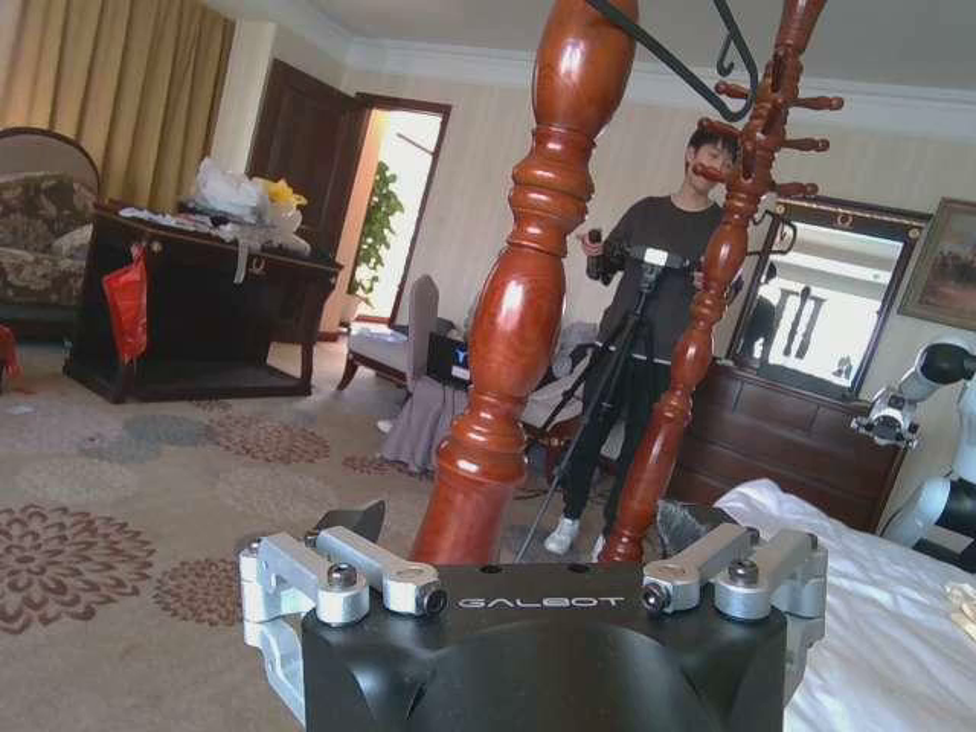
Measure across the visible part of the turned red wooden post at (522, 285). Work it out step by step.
True size ≈ 6.9 cm
Edges: (488, 277), (563, 296)
Size in pixels = √((563 − 488)² + (296 − 277)²) = 77 px
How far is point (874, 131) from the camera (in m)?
3.179
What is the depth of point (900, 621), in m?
1.007
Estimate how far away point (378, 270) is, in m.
5.718
